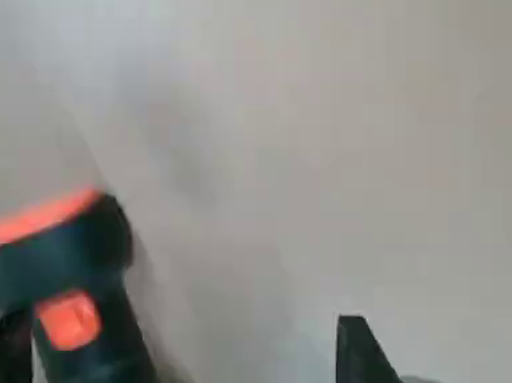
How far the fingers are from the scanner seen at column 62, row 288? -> ~39 millimetres
